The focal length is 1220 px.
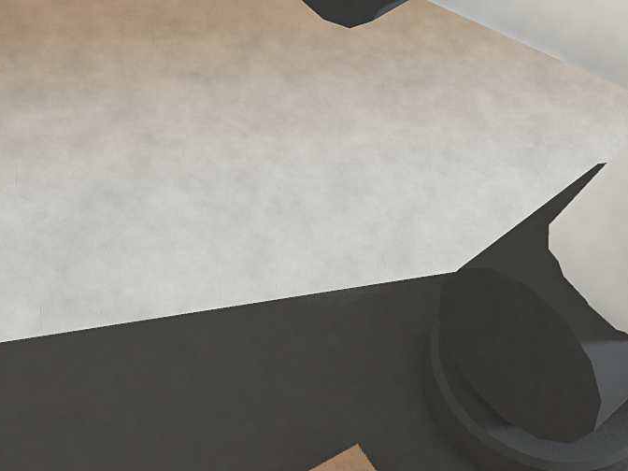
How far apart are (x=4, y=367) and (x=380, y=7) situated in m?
0.295

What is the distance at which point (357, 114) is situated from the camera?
178.6cm

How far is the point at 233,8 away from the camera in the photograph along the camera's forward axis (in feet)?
6.159

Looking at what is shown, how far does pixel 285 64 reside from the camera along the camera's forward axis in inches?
71.85

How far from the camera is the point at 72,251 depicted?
5.176 feet

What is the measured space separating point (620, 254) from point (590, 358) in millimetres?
57

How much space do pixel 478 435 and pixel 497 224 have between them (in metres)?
1.062

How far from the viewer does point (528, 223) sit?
24.75 inches

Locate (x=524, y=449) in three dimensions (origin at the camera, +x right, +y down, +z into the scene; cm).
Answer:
(11.4, 11.6, 65.6)

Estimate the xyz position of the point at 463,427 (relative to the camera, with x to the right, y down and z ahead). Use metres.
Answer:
(0.082, 0.105, 0.667)

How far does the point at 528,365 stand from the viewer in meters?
0.611

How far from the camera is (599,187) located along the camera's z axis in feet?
1.826

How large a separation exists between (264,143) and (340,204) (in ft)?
0.474

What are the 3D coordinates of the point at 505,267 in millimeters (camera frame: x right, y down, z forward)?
(93, 16, 592)

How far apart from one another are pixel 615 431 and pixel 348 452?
150 mm

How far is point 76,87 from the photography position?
174.0cm

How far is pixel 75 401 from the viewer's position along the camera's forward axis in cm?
67.5

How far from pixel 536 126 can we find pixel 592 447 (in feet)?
3.962
